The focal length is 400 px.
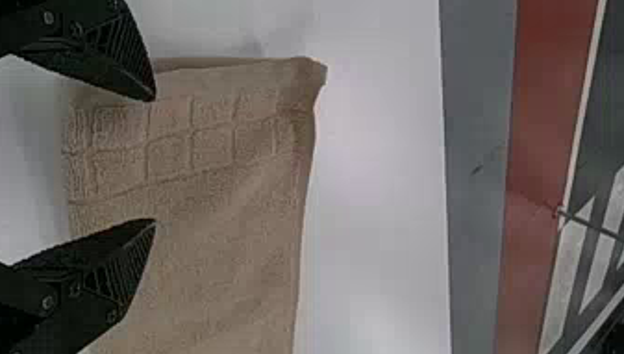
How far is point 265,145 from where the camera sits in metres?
0.265

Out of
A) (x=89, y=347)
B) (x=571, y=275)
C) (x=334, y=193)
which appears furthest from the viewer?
(x=571, y=275)

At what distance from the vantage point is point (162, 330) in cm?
27.4

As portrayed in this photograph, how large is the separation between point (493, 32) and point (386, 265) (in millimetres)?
1750

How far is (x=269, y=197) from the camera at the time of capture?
28.7cm

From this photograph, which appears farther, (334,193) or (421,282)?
(421,282)

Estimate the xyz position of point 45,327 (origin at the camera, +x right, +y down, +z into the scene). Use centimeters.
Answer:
(-7.7, 4.4, 11.5)

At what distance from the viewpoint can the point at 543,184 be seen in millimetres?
2778

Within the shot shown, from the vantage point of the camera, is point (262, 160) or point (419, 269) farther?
point (419, 269)

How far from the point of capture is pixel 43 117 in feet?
0.666

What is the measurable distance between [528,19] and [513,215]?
1287 mm

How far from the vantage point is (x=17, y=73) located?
0.622 feet

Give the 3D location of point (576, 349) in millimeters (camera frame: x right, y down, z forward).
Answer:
(3228, 2101, 5060)

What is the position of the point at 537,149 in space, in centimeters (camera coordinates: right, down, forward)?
(140.9, -17.5, 253.5)

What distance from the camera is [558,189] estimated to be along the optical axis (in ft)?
9.756

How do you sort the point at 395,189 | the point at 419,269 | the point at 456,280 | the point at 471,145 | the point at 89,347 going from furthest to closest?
the point at 456,280 > the point at 471,145 > the point at 419,269 > the point at 395,189 > the point at 89,347

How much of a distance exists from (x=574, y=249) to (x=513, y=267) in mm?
1066

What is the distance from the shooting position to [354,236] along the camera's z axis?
39.7 cm

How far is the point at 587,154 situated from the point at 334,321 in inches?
131.31

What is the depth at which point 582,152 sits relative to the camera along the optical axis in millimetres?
2977

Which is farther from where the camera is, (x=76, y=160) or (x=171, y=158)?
(x=171, y=158)

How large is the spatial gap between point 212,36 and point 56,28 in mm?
129

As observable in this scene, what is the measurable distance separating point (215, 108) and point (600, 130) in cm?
359.1
